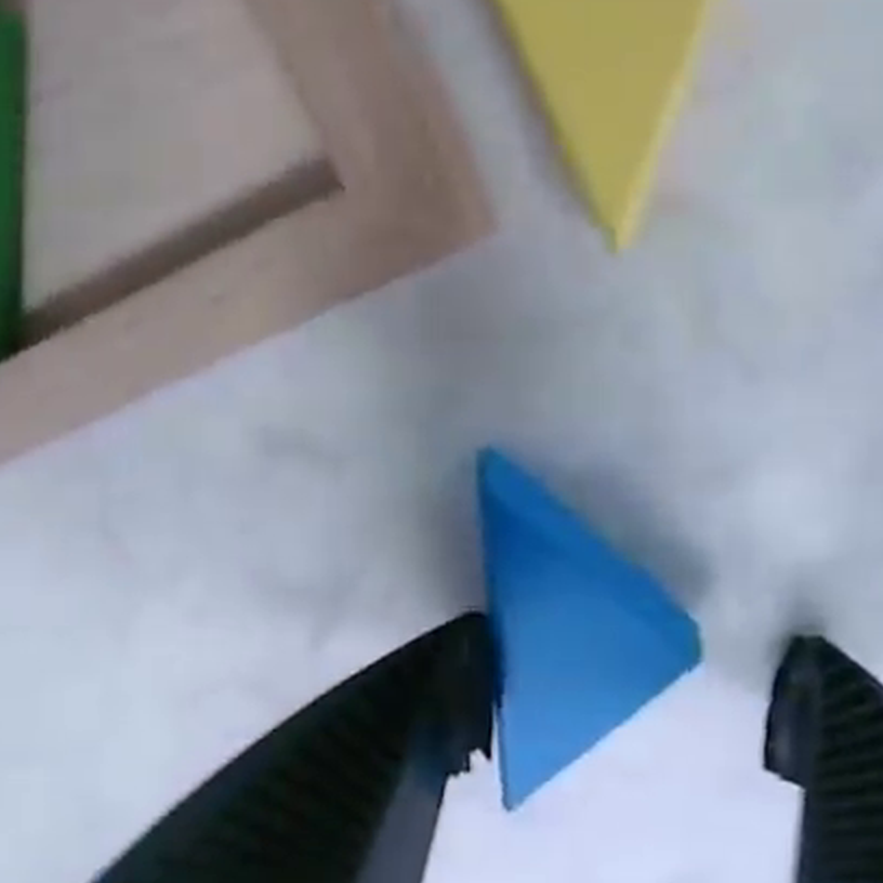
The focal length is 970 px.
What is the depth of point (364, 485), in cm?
11.3
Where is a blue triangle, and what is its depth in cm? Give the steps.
Pixel: (572, 617)
Edge pixels: (492, 630), (688, 614)
Size in the image = sqrt((688 - 492)**2 + (630 - 614)**2) = 197 px
Actual size ~ 2.3 cm
Depth = focal length * actual size / size in the image = 970 * 2.3 / 197 = 11.3 cm
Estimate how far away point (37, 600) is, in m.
0.126
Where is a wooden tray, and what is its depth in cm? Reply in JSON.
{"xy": [375, 174], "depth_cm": 8.9}
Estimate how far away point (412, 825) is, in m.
0.099
